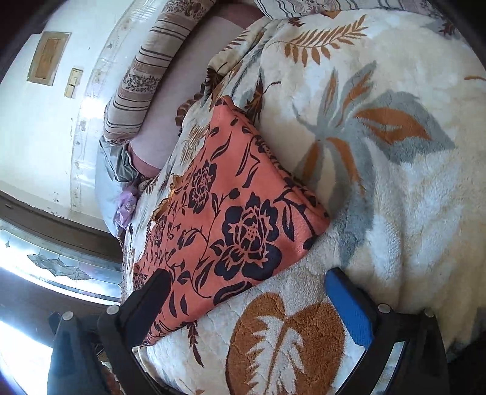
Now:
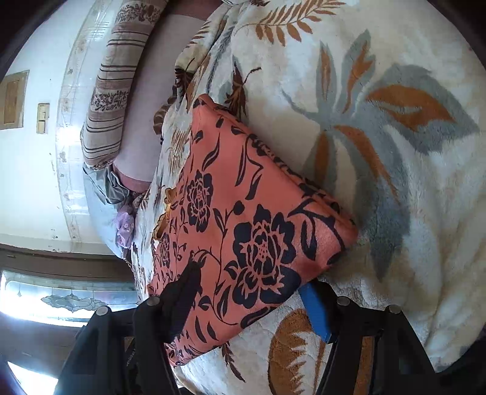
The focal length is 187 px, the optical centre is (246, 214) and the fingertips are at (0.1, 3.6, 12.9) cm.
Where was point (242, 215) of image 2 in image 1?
[236, 200]
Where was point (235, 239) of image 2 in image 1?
[225, 220]
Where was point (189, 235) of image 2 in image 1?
[185, 216]
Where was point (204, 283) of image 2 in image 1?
[188, 259]
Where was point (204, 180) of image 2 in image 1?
[210, 168]
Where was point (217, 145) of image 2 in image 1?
[227, 140]
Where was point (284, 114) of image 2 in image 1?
[290, 124]
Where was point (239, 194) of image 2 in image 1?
[237, 182]
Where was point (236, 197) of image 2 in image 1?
[234, 185]
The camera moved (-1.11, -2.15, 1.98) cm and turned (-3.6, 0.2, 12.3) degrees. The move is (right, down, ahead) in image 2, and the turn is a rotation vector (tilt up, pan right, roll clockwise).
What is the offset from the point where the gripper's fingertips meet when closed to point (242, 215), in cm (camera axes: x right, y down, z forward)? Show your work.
Same point in image 1: (236, 200)
Lens distortion: small
With the camera's turn undone = (236, 200) rotated by (3.6, -0.2, -12.3) degrees = (231, 191)
Shift in y = 191 - 215 = -24 px
Pixels from centre = 191 - 214 = -23 px
Depth = (focal length * move down - pixels from centre * move ahead) / shift = (187 * (-2.15) - (-23) * 1.98) / (-24) = (-402.05 - (-45.54)) / (-24) = -356.51 / (-24) = 14.9 cm
Right of the camera = (x - centre x) * depth / focal length = (242 - 246) * 14.9 / 187 = -0.3 cm
Down from the camera = (y - centre y) * depth / focal length = (215 - 214) * 14.9 / 187 = 0.1 cm
Offset = (right, down, depth) - fingertips = (-0.3, 0.1, 14.9) - (0.1, 3.6, 12.9) = (-0.4, -3.5, 2.0) cm
Is that point where the fingertips would close? no
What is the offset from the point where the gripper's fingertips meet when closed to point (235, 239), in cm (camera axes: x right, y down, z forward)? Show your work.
Same point in image 1: (225, 220)
Lens distortion: small
With the camera's turn undone = (225, 220) rotated by (3.6, -0.2, -12.3) degrees = (225, 213)
Shift in y = 213 - 239 = -26 px
Pixels from centre = 213 - 214 = -1 px
Depth = (focal length * move down - pixels from centre * move ahead) / shift = (187 * (-2.15) - (-1) * 1.98) / (-26) = (-402.05 - (-1.98)) / (-26) = -400.07 / (-26) = 15.4 cm
Right of the camera = (x - centre x) * depth / focal length = (235 - 246) * 15.4 / 187 = -0.9 cm
Down from the camera = (y - centre y) * depth / focal length = (239 - 214) * 15.4 / 187 = 2.1 cm
Offset = (right, down, depth) - fingertips = (-0.9, 2.1, 15.4) - (0.1, 3.6, 12.9) = (-1.0, -1.5, 2.5) cm
Is that point where the fingertips would close? no
